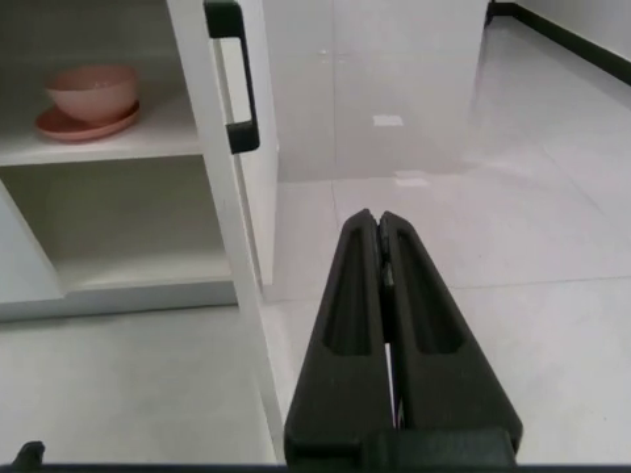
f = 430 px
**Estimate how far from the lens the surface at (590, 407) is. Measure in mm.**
Around 690mm

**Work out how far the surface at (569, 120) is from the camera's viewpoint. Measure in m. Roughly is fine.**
Around 1.41m

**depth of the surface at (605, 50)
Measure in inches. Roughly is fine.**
Around 71in

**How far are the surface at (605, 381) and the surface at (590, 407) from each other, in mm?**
Around 67mm

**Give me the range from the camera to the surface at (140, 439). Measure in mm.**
Around 738mm

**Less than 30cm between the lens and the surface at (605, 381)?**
No

